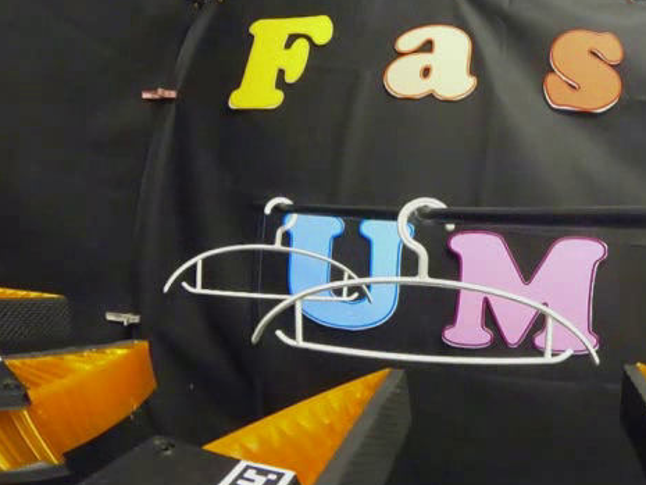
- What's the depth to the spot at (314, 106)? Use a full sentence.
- The spot at (314, 106) has a depth from the camera of 108.6 centimeters.
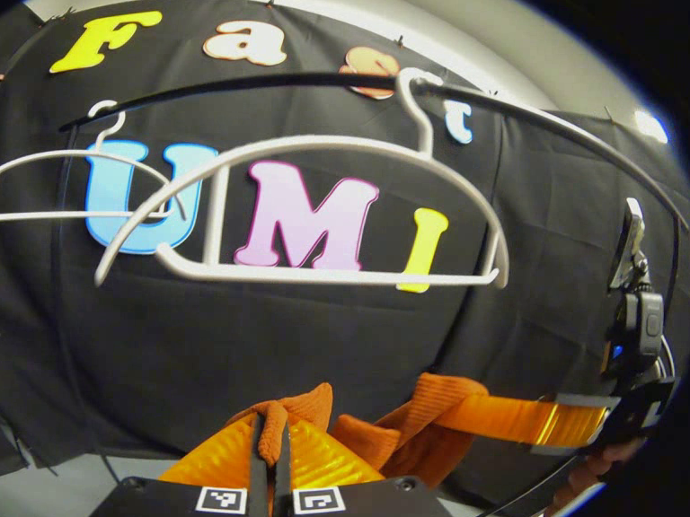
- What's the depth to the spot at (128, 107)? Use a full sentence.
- The spot at (128, 107) has a depth from the camera of 23.6 centimeters.
